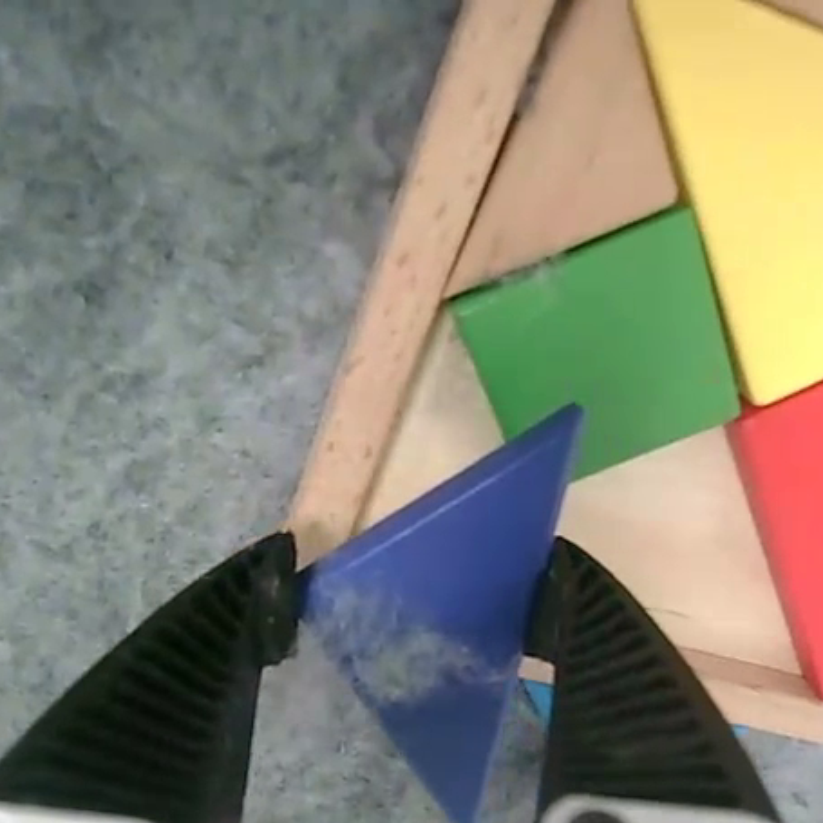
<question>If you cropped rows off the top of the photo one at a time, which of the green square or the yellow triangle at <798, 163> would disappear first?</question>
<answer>the yellow triangle</answer>
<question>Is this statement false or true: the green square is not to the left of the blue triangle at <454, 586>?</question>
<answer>true</answer>
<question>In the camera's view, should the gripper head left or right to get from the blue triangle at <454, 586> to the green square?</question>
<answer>right</answer>
